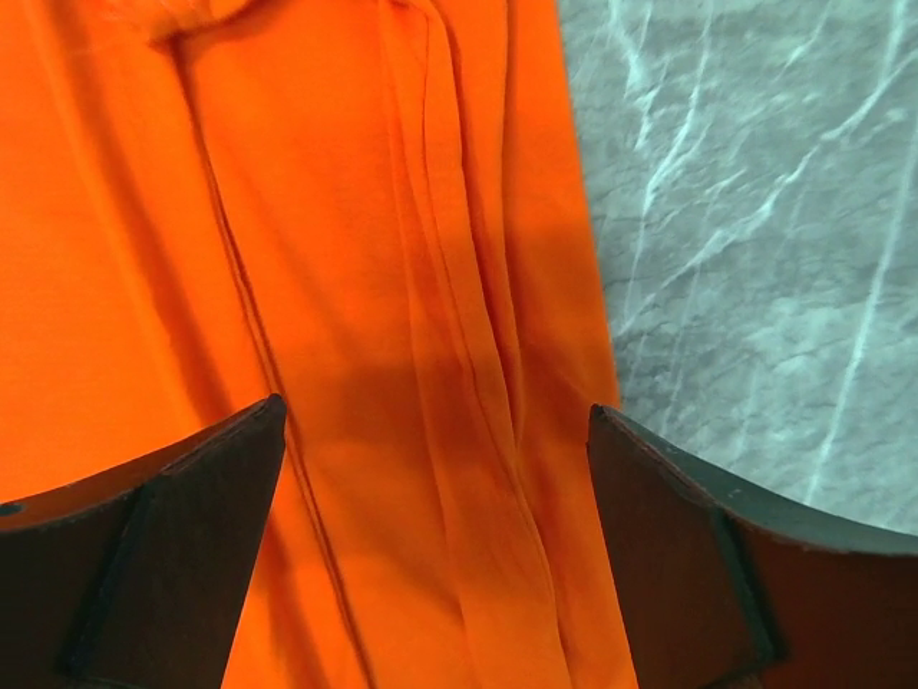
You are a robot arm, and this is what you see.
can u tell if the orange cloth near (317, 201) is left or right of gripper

Aligning the TCP with the orange cloth near (317, 201) requires a shift to the left.

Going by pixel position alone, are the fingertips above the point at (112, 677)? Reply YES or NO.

YES.

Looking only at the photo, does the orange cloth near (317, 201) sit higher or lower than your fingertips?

The orange cloth near (317, 201) is higher in the photo.

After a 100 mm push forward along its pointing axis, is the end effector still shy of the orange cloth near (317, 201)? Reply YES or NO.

NO.

